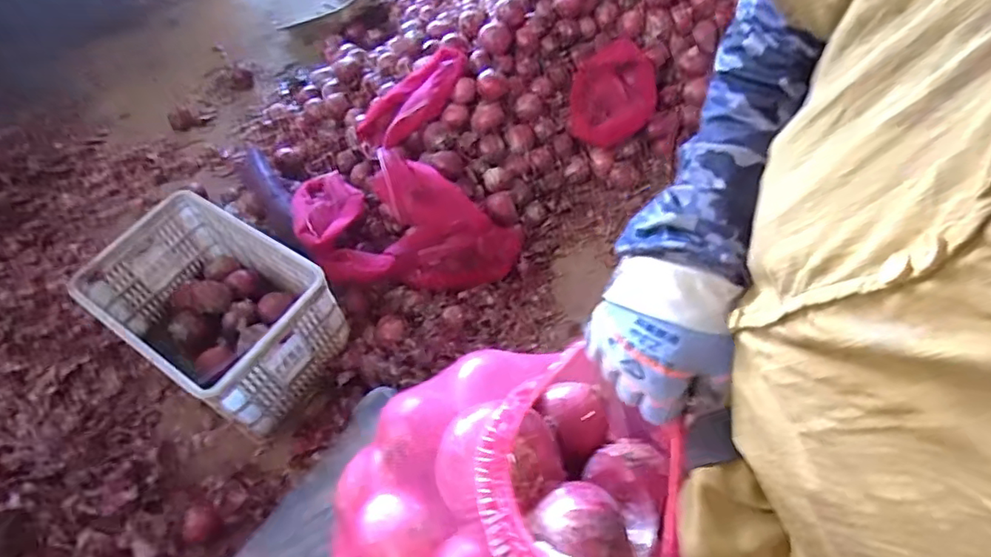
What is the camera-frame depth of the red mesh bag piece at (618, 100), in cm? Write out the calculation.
Opposite edges: (613, 40), (613, 147)
Actual size parallel to the image plane ≈ 30.6 cm
Size in the image = 147 - 40 = 107 px
Focal length ≈ 570 px
Distance = focal length × actual size / size in the image = 570 × 30.6 / 107 = 163.0 cm
